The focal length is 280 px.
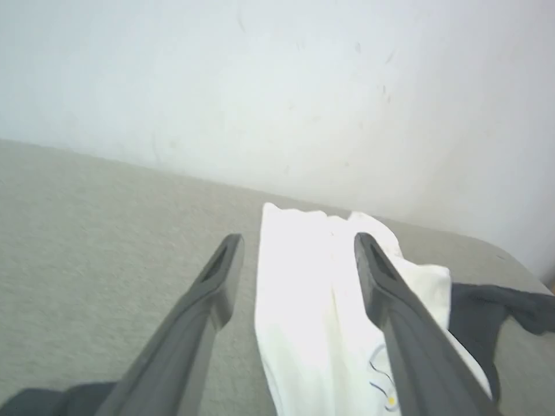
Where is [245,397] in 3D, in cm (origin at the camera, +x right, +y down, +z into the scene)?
(-2.3, 13.8, 21.2)

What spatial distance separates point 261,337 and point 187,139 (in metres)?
0.43

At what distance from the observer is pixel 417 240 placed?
1.594 ft

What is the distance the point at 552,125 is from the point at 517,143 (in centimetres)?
8.7

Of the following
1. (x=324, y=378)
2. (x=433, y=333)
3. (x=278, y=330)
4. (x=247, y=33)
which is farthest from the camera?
(x=247, y=33)

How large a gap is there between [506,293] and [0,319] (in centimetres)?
54.3

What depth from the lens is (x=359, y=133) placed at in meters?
0.57

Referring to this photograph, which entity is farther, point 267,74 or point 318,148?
point 318,148

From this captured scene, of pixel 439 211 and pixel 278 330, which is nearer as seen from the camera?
pixel 278 330

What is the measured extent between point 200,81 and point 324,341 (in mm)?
457

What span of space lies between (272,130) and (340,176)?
0.607 feet

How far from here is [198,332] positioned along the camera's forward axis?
7.0cm

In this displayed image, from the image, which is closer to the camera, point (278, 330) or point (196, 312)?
point (196, 312)

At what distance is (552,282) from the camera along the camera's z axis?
0.93 m

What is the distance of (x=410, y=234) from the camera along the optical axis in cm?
49.5

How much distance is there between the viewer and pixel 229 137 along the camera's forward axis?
1.853ft

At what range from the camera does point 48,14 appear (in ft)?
1.43

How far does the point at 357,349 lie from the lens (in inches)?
9.18

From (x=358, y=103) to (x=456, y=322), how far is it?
40.5cm

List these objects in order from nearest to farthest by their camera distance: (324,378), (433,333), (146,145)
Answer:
(433,333) → (324,378) → (146,145)

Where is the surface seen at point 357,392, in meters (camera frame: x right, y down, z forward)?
(0.059, 0.138, 0.209)

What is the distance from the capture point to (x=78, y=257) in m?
0.27

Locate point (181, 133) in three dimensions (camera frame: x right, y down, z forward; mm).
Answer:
(-180, -139, 556)
